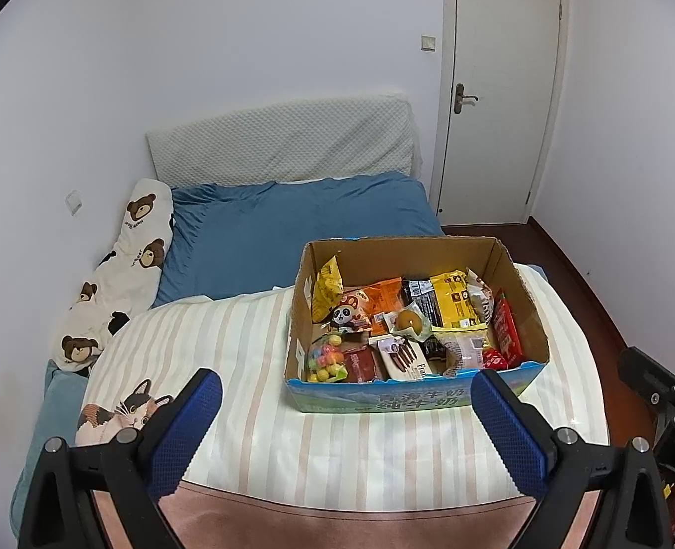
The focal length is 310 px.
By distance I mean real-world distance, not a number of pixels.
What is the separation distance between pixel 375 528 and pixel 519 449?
12.90 inches

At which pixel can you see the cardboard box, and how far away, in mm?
(416, 396), 339 mm

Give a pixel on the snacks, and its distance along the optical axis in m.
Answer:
(407, 325), 0.433 m

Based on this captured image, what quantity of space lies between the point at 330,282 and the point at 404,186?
1.149 m

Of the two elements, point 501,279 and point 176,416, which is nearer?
point 176,416

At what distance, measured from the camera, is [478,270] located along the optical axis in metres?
0.507

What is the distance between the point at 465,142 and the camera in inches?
64.65

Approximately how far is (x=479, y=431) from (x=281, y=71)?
5.425ft

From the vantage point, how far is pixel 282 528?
0.275 meters

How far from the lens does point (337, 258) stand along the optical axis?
0.507 m

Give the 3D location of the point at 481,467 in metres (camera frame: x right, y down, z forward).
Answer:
(0.186, 0.249, 0.305)

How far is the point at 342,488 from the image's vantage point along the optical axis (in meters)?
0.311

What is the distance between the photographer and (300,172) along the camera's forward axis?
1.630 metres

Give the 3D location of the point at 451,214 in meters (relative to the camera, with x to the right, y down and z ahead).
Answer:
(0.802, -0.430, 2.025)

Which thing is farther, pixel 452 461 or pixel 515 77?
pixel 515 77

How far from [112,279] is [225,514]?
1.070m

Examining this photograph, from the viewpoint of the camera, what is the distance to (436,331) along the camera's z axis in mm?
403

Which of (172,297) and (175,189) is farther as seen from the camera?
(175,189)

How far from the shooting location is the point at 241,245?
124.1 cm
